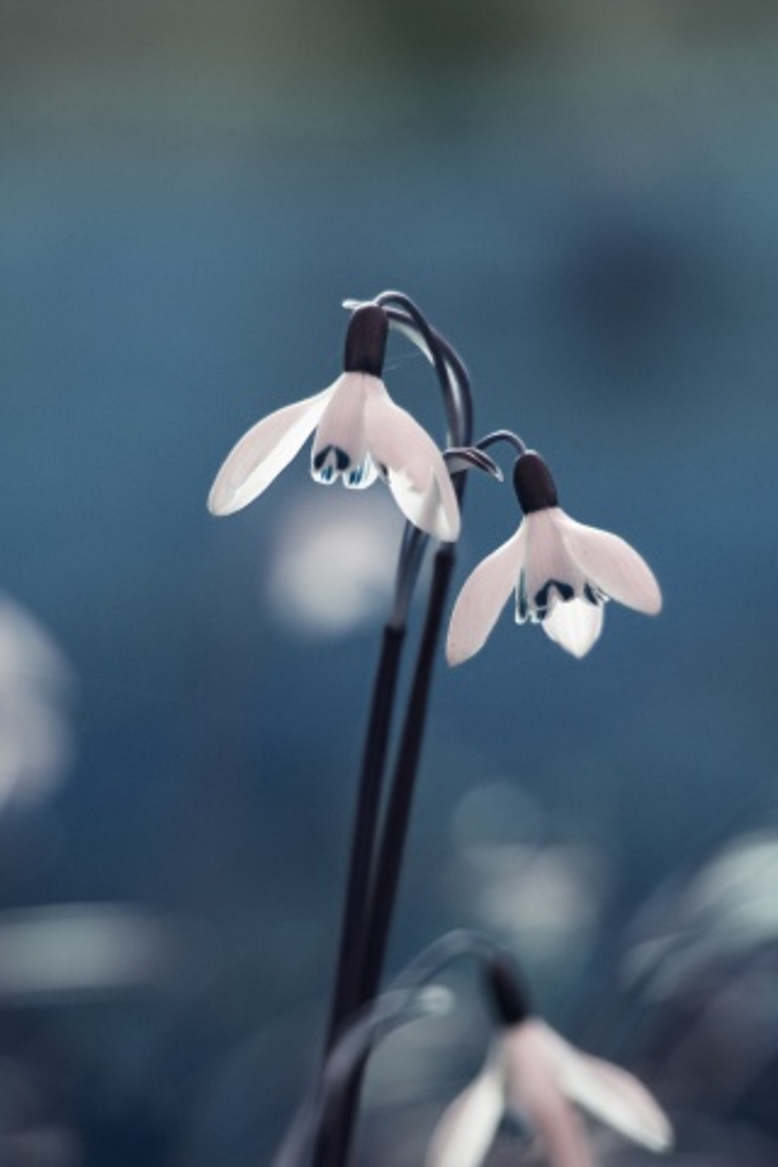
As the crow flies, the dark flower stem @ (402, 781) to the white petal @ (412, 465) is 4 cm.
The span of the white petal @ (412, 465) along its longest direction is 2 cm.
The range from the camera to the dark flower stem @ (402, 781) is 28 cm.
